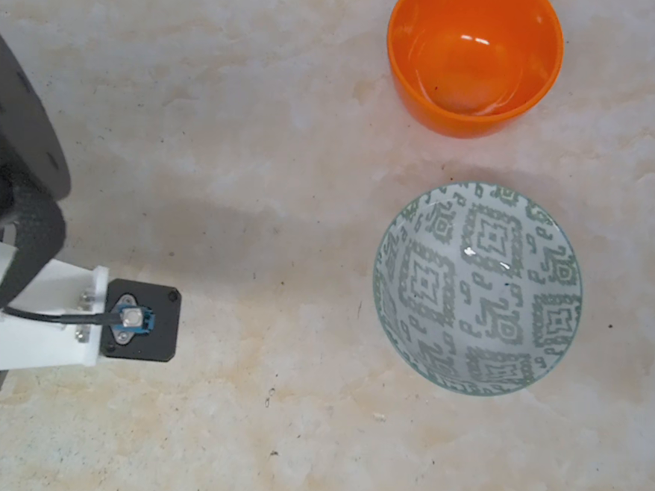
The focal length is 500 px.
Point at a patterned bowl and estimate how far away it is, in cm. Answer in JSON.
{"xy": [477, 266], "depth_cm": 31.3}
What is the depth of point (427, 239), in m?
0.301
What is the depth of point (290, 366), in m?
0.323
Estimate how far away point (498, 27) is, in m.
0.334
